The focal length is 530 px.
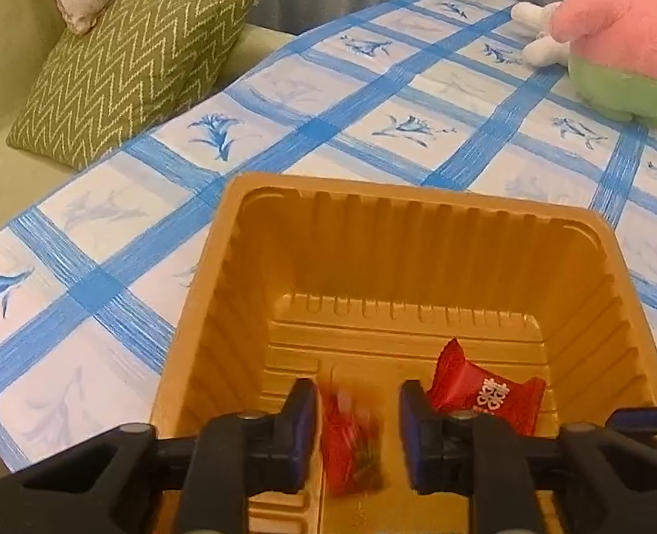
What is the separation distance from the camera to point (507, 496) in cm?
7.0

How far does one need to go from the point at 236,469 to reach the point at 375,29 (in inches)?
23.65

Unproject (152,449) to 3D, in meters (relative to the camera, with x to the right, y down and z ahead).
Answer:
(-0.033, 0.033, 0.091)

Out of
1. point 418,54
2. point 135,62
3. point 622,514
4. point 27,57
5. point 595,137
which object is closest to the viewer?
point 622,514

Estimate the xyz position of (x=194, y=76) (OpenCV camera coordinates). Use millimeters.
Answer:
(-241, -336, 887)

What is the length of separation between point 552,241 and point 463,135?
19.1 cm

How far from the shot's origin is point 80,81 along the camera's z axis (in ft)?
2.80

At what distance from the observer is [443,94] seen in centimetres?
48.5

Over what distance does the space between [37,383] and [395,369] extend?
196mm

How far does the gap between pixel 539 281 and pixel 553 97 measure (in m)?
0.30

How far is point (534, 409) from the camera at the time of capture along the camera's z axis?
0.797 ft

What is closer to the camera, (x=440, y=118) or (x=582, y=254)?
(x=582, y=254)

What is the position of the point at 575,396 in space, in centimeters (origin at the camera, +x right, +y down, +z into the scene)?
(12.6, 6.7, 24.8)

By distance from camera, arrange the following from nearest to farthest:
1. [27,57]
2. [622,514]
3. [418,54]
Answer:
[622,514] → [418,54] → [27,57]

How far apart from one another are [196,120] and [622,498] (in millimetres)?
426

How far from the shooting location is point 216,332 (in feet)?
0.73

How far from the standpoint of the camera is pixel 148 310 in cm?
29.7

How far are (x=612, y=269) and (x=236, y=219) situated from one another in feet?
0.64

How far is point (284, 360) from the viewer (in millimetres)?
277

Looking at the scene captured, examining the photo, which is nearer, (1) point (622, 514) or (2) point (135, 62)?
(1) point (622, 514)

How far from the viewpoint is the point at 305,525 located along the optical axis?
0.712 ft

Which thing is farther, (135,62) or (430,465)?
(135,62)

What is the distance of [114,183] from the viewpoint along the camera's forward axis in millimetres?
370
